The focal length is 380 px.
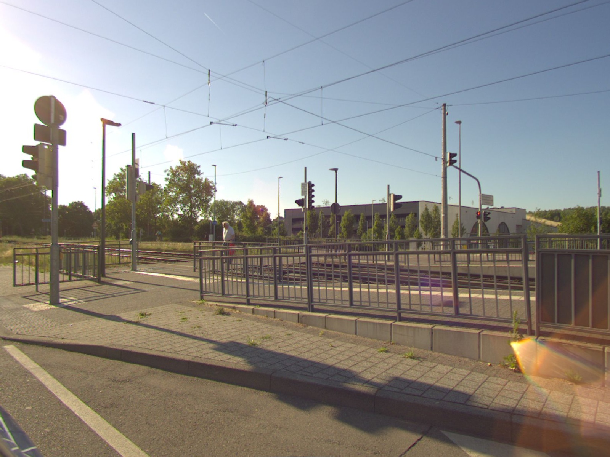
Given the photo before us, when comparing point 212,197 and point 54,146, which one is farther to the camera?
point 212,197

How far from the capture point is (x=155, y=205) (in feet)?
244

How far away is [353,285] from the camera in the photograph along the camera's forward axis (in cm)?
937

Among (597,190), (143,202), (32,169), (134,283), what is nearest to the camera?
(32,169)

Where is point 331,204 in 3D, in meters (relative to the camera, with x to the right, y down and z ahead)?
(1.37, -1.18, 19.52)

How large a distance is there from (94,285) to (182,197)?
143 feet

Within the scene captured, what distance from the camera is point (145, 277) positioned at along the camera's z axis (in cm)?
1095

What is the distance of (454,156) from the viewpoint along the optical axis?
22.3 m

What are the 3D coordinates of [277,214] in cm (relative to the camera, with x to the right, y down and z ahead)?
(-394, -195, 5478)

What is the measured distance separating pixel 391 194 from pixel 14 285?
13989 mm

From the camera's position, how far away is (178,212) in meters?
53.9

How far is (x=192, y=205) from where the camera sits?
168 feet

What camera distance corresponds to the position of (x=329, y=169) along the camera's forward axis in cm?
1941

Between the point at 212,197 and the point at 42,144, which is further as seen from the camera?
the point at 212,197

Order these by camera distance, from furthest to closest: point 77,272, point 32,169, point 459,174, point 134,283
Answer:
point 459,174, point 77,272, point 134,283, point 32,169

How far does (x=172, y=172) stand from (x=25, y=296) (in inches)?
1819

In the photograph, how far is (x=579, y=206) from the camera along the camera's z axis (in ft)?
97.4

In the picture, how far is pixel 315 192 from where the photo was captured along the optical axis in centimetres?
1923

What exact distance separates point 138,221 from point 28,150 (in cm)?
6835

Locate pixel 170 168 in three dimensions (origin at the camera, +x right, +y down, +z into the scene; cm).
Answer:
(-1899, -824, 5341)

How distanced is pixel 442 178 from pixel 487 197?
4.18 metres

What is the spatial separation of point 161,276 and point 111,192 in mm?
64078

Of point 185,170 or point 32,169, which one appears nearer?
point 32,169
